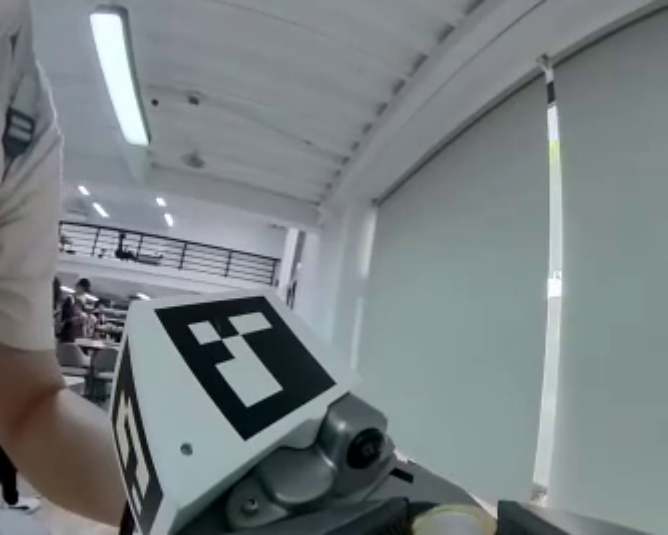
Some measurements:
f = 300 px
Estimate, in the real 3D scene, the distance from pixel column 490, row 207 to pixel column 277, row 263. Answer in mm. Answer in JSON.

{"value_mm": 7861}

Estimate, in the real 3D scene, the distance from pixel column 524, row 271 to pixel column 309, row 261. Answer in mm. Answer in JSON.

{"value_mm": 3304}

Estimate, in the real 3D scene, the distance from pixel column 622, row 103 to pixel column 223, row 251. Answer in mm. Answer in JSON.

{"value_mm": 8702}

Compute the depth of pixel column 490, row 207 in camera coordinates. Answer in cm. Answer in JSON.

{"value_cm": 122.1}

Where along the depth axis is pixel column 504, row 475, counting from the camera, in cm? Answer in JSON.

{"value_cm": 73.0}

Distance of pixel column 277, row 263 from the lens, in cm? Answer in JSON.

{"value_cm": 877.9}

